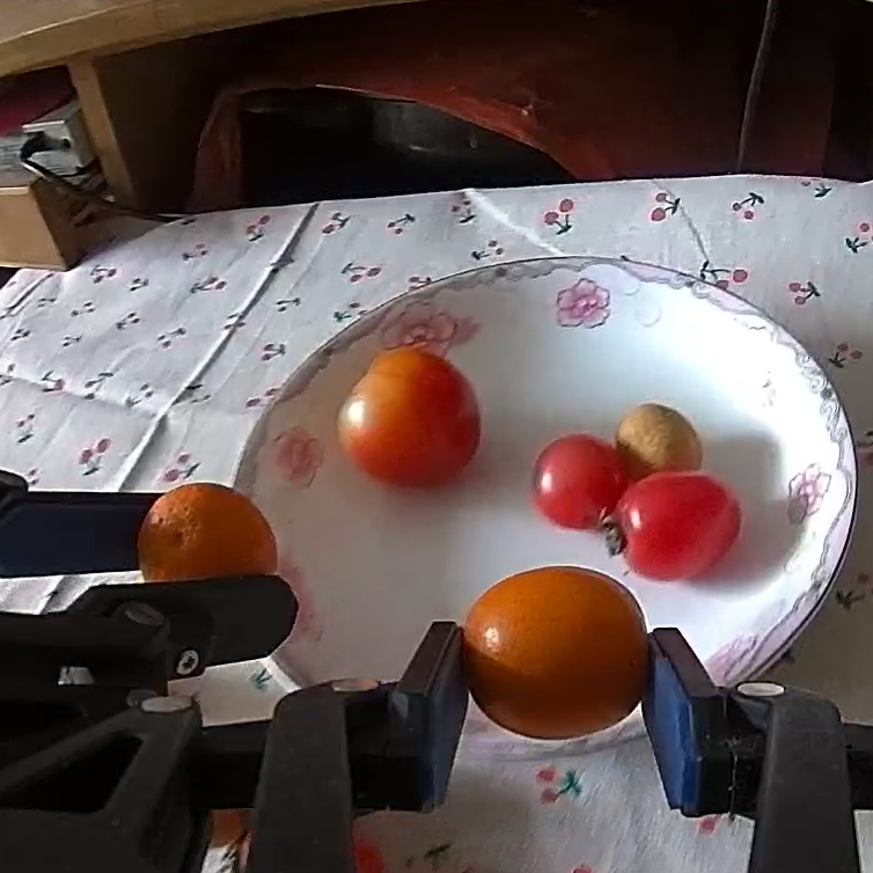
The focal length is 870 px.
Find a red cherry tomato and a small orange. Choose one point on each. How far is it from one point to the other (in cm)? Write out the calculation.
Red cherry tomato: pixel (578, 481), depth ≈ 24.5 cm
Small orange: pixel (198, 528), depth ≈ 17.4 cm
Gap in the image plane ≈ 8.3 cm
Depth gap = 24.5 - 17.4 = 7.1 cm
Distance = sqrt(gap in the image plane^2 + depth gap^2) = sqrt(8.3^2 + 7.1^2) = 10.9 cm
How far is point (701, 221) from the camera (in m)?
0.340
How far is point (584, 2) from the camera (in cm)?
42.6
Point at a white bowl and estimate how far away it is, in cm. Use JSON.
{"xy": [558, 345], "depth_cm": 30.3}
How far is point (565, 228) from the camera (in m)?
0.363
